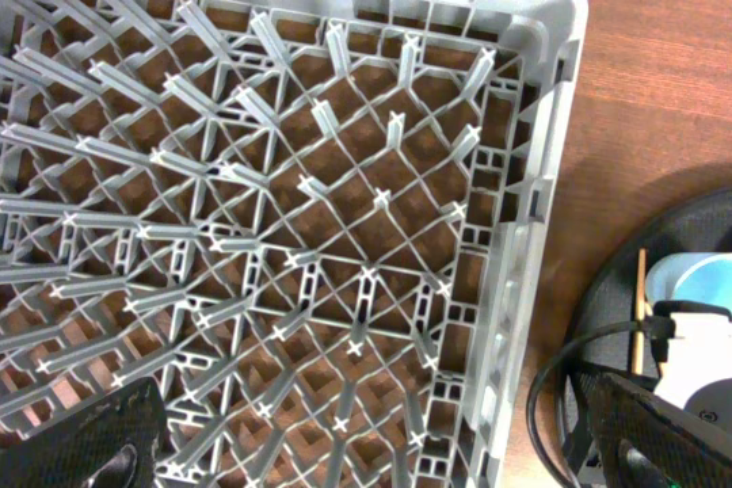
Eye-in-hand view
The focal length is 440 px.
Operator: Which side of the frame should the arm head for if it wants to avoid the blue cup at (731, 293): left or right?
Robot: left
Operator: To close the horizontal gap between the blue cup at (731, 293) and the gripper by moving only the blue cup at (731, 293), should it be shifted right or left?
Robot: left
